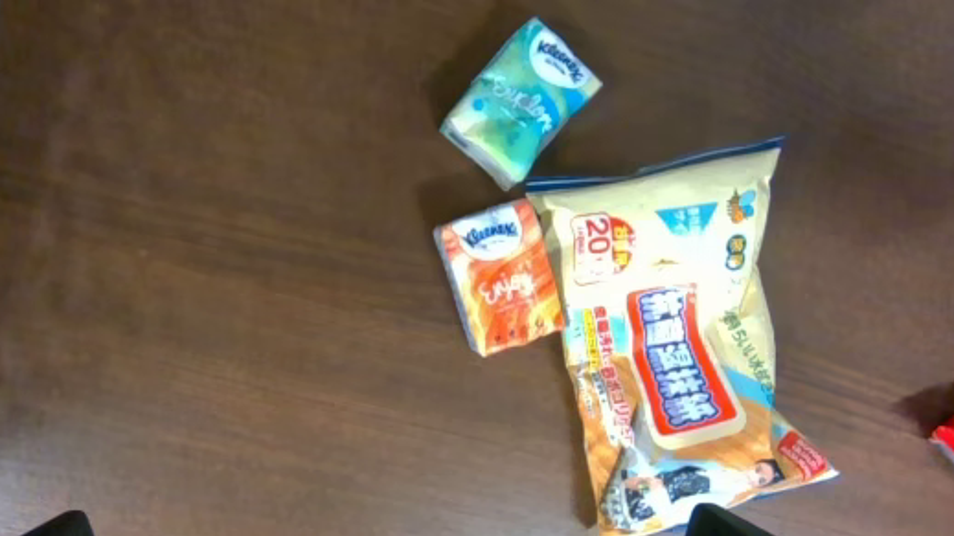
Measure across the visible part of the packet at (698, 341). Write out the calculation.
True size ~ 12.2 cm
Opposite edges: (566, 364), (771, 329)
Size in pixels = sqrt((771 - 566)**2 + (364 - 329)**2) = 208 px
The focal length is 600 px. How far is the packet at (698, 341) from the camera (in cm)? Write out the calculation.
Depth = focal length * true size / size in pixels = 600 * 12.2 / 208 = 35.2 cm
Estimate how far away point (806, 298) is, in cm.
37.1
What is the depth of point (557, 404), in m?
0.36
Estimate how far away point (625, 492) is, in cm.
33.2
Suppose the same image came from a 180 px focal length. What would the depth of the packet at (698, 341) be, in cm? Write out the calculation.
Depth = focal length * true size / size in pixels = 180 * 12.2 / 208 = 10.6 cm
